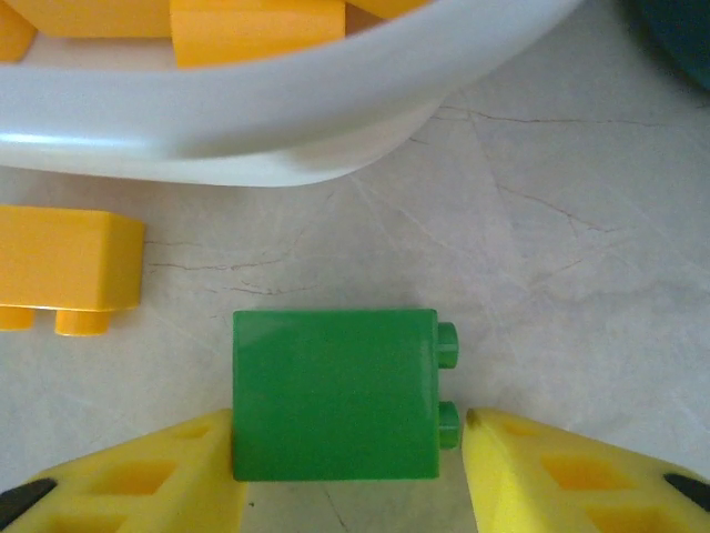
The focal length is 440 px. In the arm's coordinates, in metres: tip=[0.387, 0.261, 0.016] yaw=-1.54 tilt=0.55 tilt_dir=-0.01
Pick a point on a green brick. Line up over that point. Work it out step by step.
Green brick: pixel (332, 393)
Going straight down, the gripper lands at: (356, 432)
Error right in the picture ≈ -0.006 m
Error up in the picture ≈ 0.011 m
Picture right, in the arm's axes = (cos(yaw), sin(yaw)) = (cos(-1.54), sin(-1.54)) = (0.031, -1.000)
Picture up, in the arm's axes = (-sin(yaw), cos(yaw)) = (1.000, 0.031)
Move = error right × picture right + error up × picture up = -0.006 × (0.031, -1.000) + 0.011 × (1.000, 0.031) = (0.011, 0.006) m
Target = tip + move = (0.387, 0.261) + (0.011, 0.006) = (0.398, 0.267) m
Distance to move = √(0.011² + 0.006²) = 0.013 m
Already lined up (within 0.02 m)? 0.013 < 0.02, so yes
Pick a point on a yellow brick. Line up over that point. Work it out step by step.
Yellow brick: pixel (68, 272)
Going straight down, the gripper lands at: (356, 432)
Error right in the picture ≈ -0.055 m
Error up in the picture ≈ 0.034 m
Picture right, in the arm's axes = (cos(yaw), sin(yaw)) = (cos(-1.54), sin(-1.54)) = (0.031, -1.000)
Picture up, in the arm's axes = (-sin(yaw), cos(yaw)) = (1.000, 0.031)
Move = error right × picture right + error up × picture up = -0.055 × (0.031, -1.000) + 0.034 × (1.000, 0.031) = (0.032, 0.056) m
Target = tip + move = (0.387, 0.261) + (0.032, 0.056) = (0.419, 0.317) m
Distance to move = √(0.032² + 0.056²) = 0.064 m
Already lined up (within 0.02 m)? 0.064 ≥ 0.02, so no
